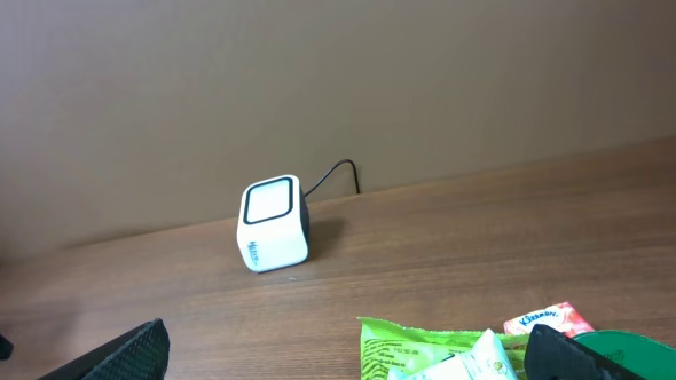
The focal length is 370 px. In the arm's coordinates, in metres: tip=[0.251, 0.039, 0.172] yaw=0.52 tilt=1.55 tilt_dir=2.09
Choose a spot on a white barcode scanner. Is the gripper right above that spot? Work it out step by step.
White barcode scanner: at (273, 232)
Where the gripper would land: below the image
Error right in the image ≈ -0.137 m
Error up in the image ≈ 0.348 m
Image right, in the arm's axes = (cos(yaw), sin(yaw)) = (cos(0.52), sin(0.52)) = (0.868, 0.497)
Image up, in the arm's axes = (-sin(yaw), cos(yaw)) = (-0.497, 0.868)
Move = error right × image right + error up × image up = -0.137 × (0.868, 0.497) + 0.348 × (-0.497, 0.868) = (-0.292, 0.234) m
Goal = tip + move = (0.251, 0.039) + (-0.292, 0.234) = (-0.041, 0.273) m
Length of the move = √((-0.292)² + 0.234²) = 0.374 m
Lined up (within 0.02 m)? 0.374 ≥ 0.02, so no
